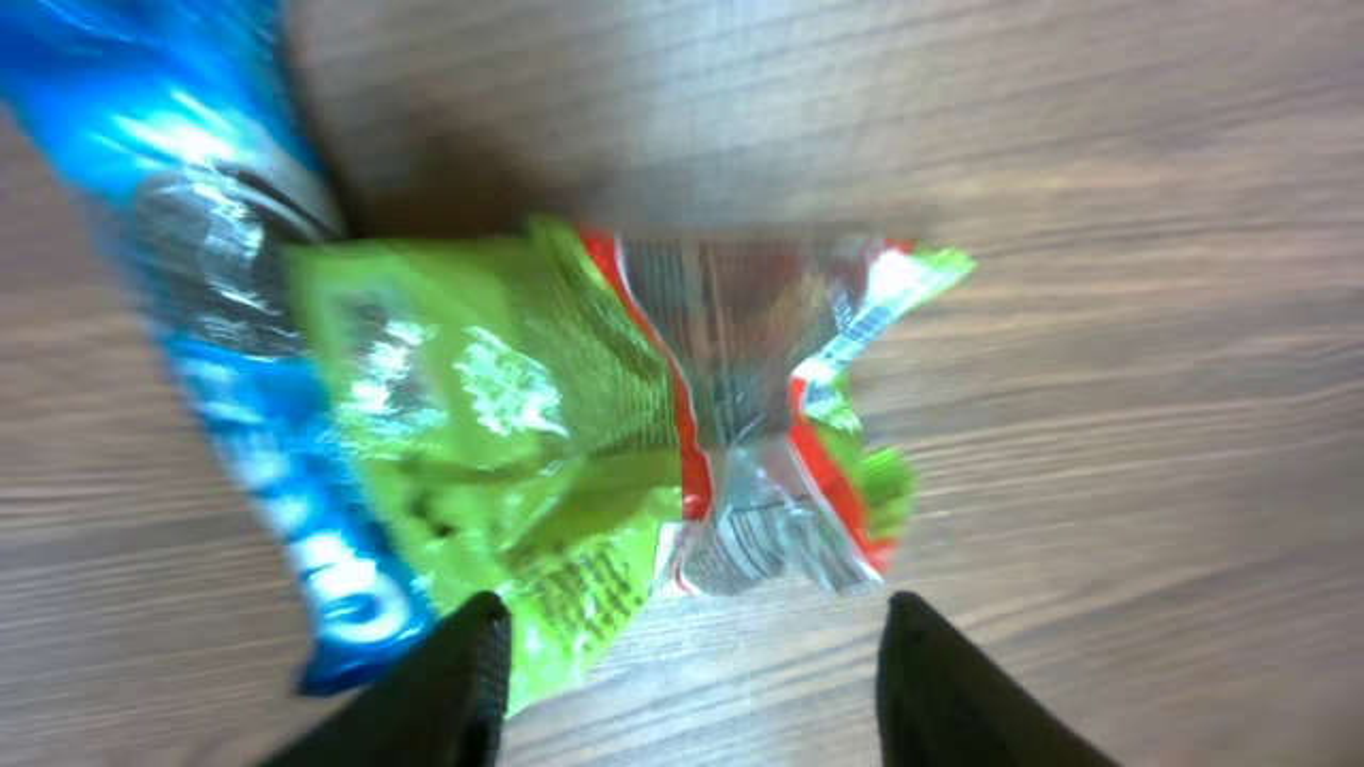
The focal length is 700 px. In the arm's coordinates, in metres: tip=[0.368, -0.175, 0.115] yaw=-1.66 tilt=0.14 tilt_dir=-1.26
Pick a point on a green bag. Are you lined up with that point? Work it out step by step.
Green bag: at (512, 448)
Going straight down, the gripper lands at: (632, 373)
Offset right in the image ≈ -0.032 m
Offset up in the image ≈ -0.019 m
Image right, in the arm's axes = (cos(yaw), sin(yaw)) = (cos(-1.66), sin(-1.66)) = (-0.089, -0.996)
Image up, in the arm's axes = (-sin(yaw), cos(yaw)) = (0.996, -0.089)
Move = offset right × image right + offset up × image up = -0.032 × (-0.089, -0.996) + (-0.019) × (0.996, -0.089) = (-0.016, 0.034) m
Target = tip + move = (0.368, -0.175) + (-0.016, 0.034) = (0.352, -0.141) m
Distance to move = √((-0.016)² + 0.034²) = 0.038 m
Lined up (within 0.02 m)? 0.038 ≥ 0.02, so no
